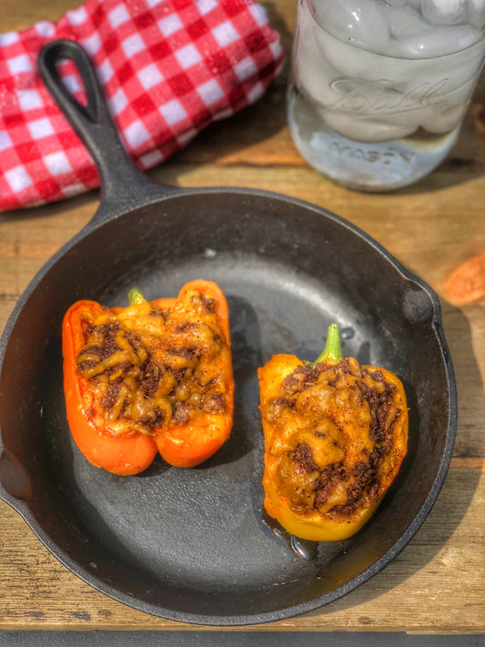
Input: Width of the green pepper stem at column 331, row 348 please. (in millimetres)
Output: 8
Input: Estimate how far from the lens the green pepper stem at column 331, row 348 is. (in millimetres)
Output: 440
